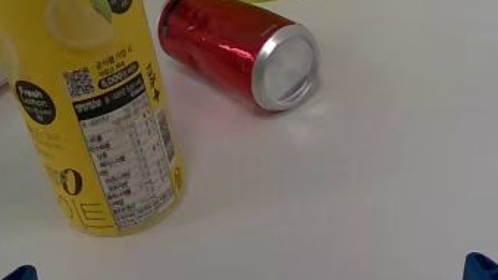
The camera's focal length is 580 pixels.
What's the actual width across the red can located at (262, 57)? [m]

roughly 0.053 m

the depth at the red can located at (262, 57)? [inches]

12.4 in or so.

